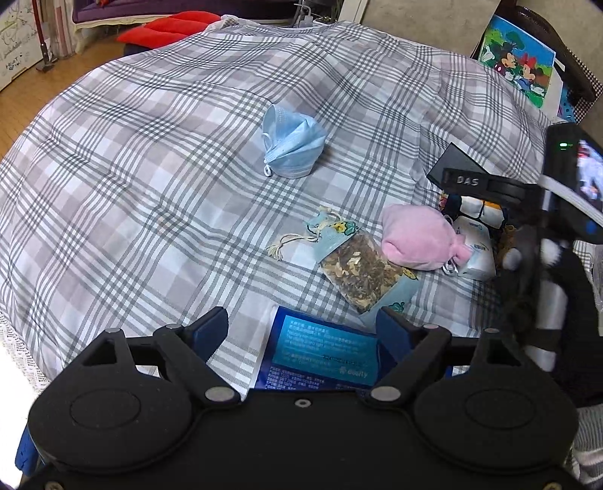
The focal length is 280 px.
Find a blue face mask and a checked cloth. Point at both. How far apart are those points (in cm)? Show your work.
Blue face mask: pixel (292, 145), depth ≈ 30.4 cm
Checked cloth: pixel (150, 169), depth ≈ 28.9 cm
Gap in the image plane ≈ 17.0 cm
Depth gap = 30.4 − 28.9 = 1.5 cm
Total distance = √(gap in the image plane² + depth gap²) = √(17.0² + 1.5²) = 17.1 cm
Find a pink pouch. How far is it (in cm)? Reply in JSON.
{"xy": [416, 235], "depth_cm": 26.5}
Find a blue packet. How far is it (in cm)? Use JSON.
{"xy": [323, 354], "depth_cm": 18.9}
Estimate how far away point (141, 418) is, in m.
0.046
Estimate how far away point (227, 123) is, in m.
0.335
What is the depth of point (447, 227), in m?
0.271
